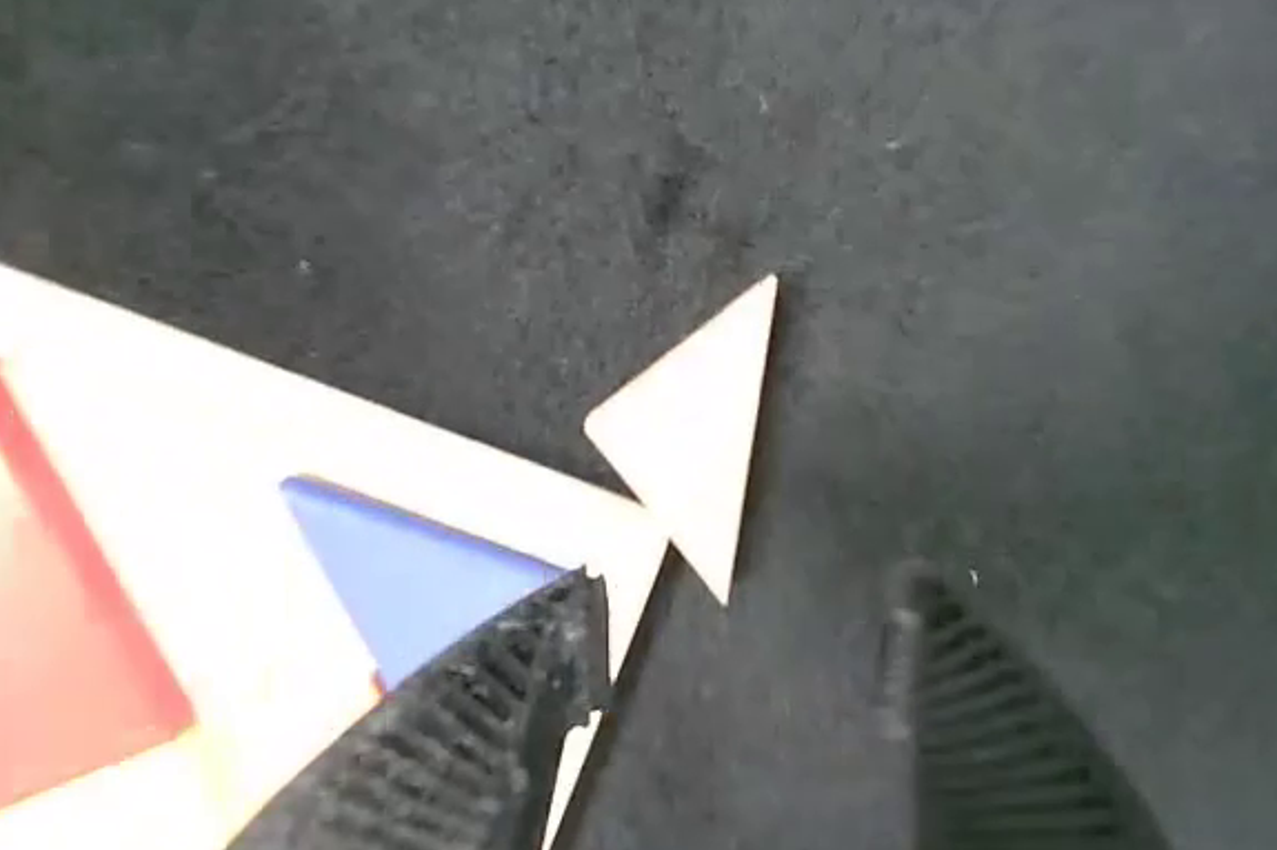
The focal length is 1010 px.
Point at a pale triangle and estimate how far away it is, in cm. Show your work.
Pixel: (702, 429)
Endpoints: (587, 415), (754, 441)
Size in the image = √((754 - 587)² + (441 - 415)²) = 169 px
Physical size ≈ 2.6 cm
Depth = focal length · physical size / size in the image = 1010 · 2.6 / 169 = 15.5 cm
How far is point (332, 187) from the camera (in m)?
0.149
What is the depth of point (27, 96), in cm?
14.6
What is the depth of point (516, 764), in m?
0.096
